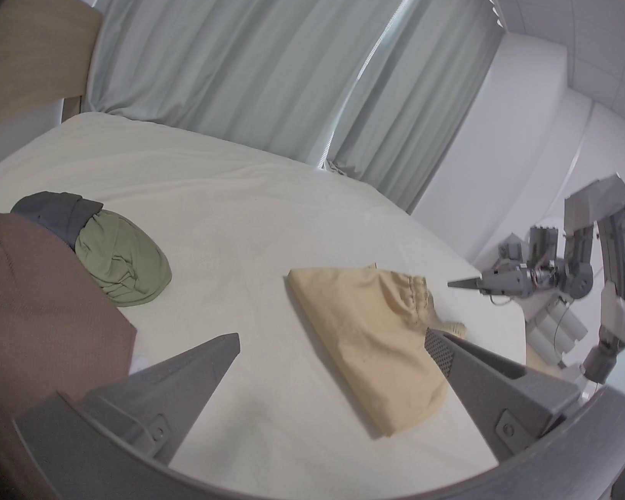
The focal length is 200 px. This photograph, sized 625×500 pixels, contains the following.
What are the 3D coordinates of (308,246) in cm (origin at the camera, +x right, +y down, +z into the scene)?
(-0.9, -0.8, 41.3)

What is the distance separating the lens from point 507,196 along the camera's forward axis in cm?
136.3

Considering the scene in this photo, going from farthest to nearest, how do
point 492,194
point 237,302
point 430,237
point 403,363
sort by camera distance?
point 492,194, point 430,237, point 237,302, point 403,363

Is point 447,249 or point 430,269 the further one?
point 447,249

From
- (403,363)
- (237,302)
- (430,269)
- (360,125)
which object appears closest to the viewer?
(403,363)

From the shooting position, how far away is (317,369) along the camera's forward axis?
21.4 centimetres

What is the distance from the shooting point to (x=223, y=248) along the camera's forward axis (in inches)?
12.07

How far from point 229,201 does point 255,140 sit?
31.63 inches

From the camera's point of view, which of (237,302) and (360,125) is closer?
(237,302)

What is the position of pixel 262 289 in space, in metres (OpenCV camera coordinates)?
(-0.071, 0.056, 0.278)

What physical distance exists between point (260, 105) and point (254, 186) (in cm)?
68.8

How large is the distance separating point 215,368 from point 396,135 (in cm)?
178.2

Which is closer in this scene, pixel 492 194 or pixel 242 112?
pixel 242 112

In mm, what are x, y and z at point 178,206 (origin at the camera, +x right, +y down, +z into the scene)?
(-253, -77, 331)

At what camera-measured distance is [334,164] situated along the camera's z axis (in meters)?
1.37

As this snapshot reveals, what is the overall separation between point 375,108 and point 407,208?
1189 mm

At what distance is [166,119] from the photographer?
71.8 cm

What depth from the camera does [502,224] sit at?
151.0 cm

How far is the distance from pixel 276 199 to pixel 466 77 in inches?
85.92

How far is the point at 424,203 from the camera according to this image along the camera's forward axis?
1.95 m

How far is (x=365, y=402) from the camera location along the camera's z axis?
182 mm

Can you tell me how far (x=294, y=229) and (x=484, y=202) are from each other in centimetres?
205.9

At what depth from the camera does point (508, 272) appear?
0.25 metres
